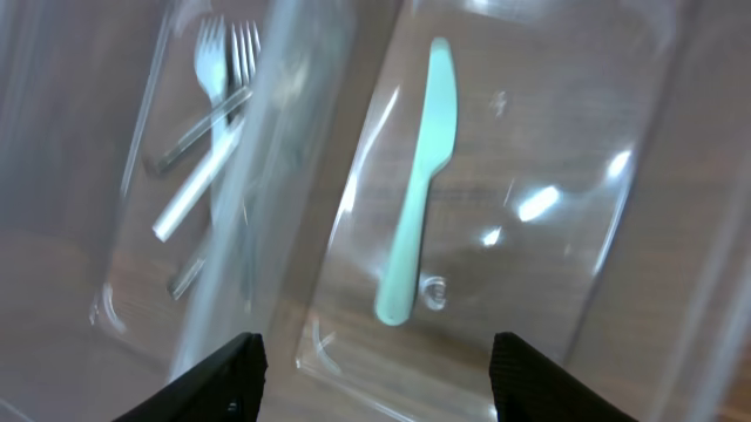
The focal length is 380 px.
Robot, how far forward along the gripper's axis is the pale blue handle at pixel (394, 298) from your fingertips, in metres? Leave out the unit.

0.128

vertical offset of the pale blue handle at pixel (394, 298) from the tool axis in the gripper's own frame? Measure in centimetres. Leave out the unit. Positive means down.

+8.2

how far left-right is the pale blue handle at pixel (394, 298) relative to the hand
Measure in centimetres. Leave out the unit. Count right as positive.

+1.4

